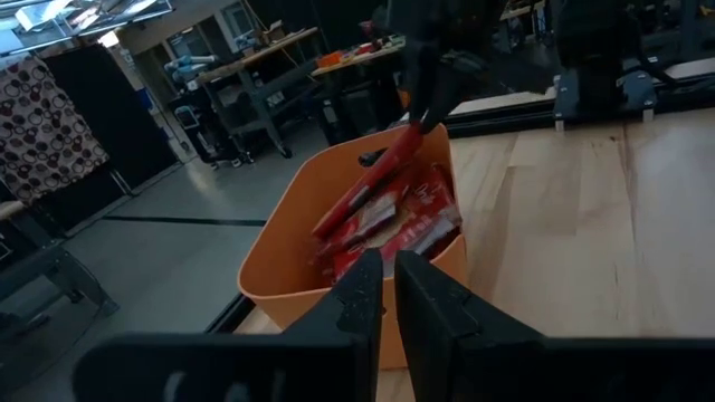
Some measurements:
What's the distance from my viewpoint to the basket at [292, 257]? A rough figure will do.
Approximately 37cm
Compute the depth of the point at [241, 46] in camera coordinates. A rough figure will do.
Approximately 369cm
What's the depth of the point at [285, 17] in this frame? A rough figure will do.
Approximately 391cm
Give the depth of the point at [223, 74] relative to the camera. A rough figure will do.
Approximately 337cm
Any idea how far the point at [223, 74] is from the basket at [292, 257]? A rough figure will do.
Approximately 348cm
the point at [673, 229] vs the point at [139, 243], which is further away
The point at [139, 243]
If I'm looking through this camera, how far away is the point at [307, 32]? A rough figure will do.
Approximately 370cm
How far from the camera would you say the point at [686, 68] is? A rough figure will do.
Approximately 56cm
